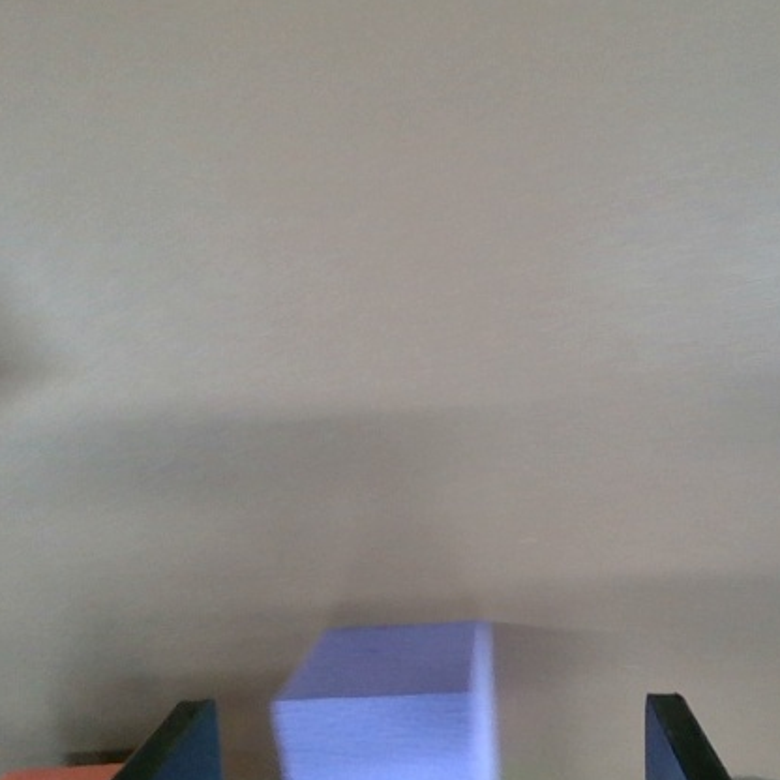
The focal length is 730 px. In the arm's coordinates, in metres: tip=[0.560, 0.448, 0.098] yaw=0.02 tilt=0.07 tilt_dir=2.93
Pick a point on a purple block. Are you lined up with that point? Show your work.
Purple block: pixel (387, 715)
Going straight down, the gripper lands at: (465, 583)
Gap right in the picture ≈ -0.018 m
Gap up in the picture ≈ -0.022 m
Picture right, in the arm's axes = (cos(yaw), sin(yaw)) = (cos(0.02), sin(0.02)) = (1.000, 0.020)
Picture up, in the arm's axes = (-sin(yaw), cos(yaw)) = (-0.020, 1.000)
Move = gap right × picture right + gap up × picture up = -0.018 × (1.000, 0.020) + (-0.022) × (-0.020, 1.000) = (-0.018, -0.022) m
Target = tip + move = (0.560, 0.448) + (-0.018, -0.022) = (0.542, 0.426) m
Length of the move = √((-0.018)² + (-0.022)²) = 0.028 m
Lined up (within 0.02 m)? 0.028 ≥ 0.02, so no
